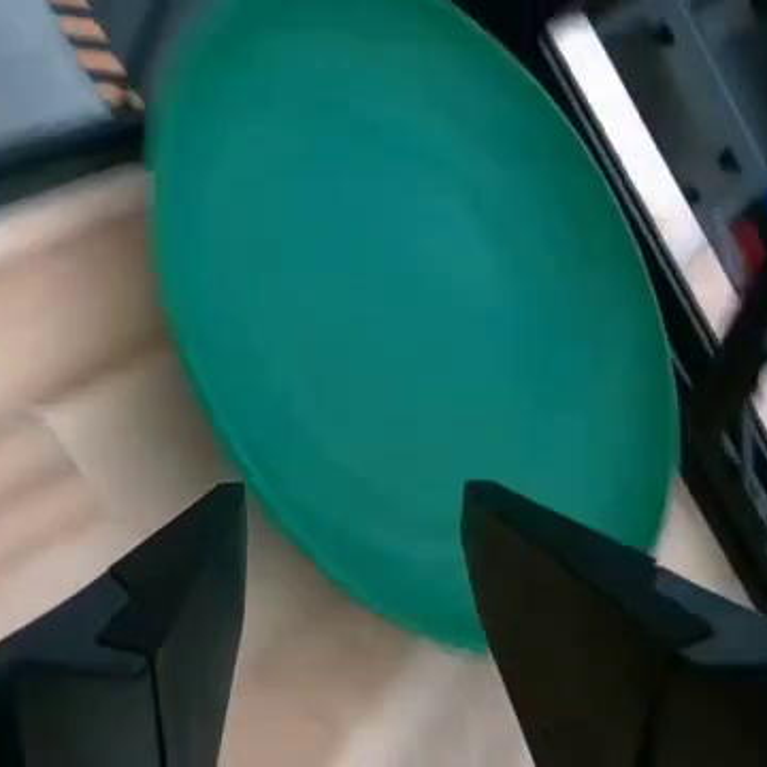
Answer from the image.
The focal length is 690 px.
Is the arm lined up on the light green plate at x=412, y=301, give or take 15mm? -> no
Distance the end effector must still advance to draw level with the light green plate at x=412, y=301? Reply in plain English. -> The fingertips would draw level with the light green plate at x=412, y=301 after a forward move of 15.0cm.
